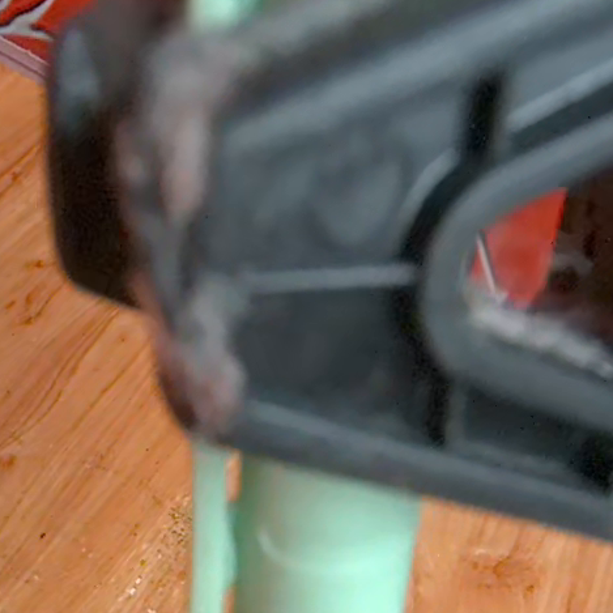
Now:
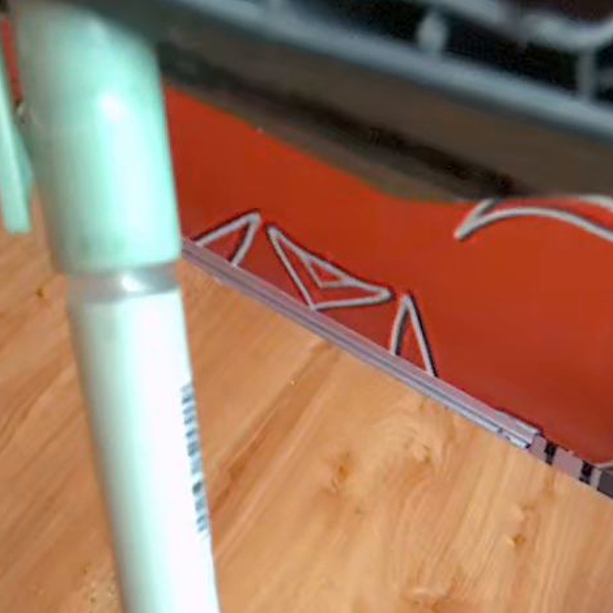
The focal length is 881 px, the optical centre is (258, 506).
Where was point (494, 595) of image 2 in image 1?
[560, 555]
